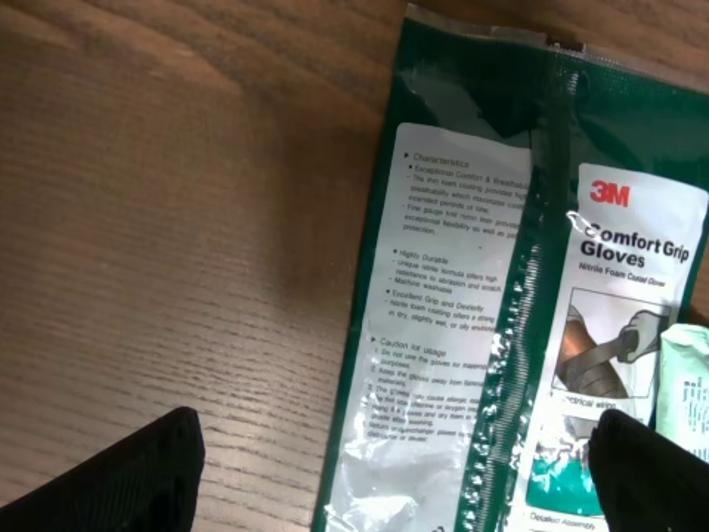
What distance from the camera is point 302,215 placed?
186 millimetres

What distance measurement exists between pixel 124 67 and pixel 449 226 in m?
0.133

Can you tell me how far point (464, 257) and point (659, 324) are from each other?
3.27 inches

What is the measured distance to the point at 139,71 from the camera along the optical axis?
18.2 centimetres

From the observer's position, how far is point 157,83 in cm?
18.3

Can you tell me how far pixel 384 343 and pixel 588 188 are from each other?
0.096m

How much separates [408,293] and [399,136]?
0.190ft

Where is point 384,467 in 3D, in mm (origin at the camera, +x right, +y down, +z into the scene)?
(12, 77, 182)

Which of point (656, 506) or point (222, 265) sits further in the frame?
point (222, 265)

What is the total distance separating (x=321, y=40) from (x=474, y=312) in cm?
11.8

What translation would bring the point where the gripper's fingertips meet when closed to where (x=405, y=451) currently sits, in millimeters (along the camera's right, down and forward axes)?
(13, 37, 87)

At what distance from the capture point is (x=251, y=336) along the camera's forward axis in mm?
188

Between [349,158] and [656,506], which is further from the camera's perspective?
[349,158]

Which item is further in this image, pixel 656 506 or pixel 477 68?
pixel 477 68

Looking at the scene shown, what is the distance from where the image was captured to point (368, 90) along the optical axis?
0.604 ft

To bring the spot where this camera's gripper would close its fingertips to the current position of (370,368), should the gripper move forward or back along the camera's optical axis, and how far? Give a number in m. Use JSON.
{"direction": "forward", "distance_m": 0.085}

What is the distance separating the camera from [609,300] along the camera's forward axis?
0.570 ft

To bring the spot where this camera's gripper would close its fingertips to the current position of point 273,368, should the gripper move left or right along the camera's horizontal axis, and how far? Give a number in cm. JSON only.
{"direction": "left", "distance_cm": 3.7}

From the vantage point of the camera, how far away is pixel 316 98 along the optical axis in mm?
184

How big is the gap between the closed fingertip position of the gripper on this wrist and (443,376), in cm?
8.8

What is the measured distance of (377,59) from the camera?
0.603ft

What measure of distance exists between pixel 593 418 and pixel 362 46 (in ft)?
0.549

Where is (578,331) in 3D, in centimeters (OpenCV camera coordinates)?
(8.4, 2.5, 17.4)

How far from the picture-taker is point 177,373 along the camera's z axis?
0.188 m

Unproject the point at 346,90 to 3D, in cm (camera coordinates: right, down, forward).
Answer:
(-0.3, -6.7, 18.4)
